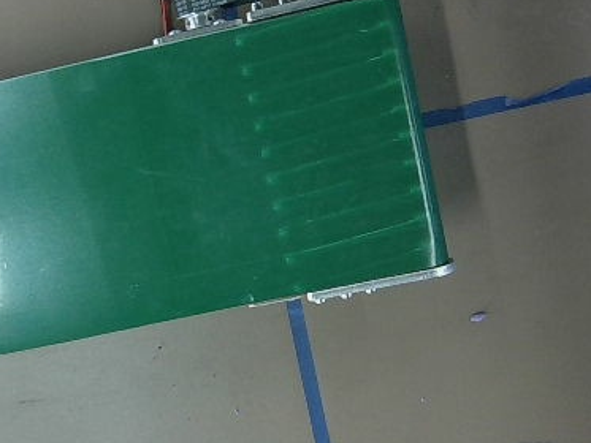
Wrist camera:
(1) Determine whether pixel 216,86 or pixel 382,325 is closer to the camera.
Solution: pixel 216,86
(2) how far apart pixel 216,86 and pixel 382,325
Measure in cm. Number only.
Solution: 19.6
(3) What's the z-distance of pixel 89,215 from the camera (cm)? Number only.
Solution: 40.1
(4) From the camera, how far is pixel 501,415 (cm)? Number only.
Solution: 49.8
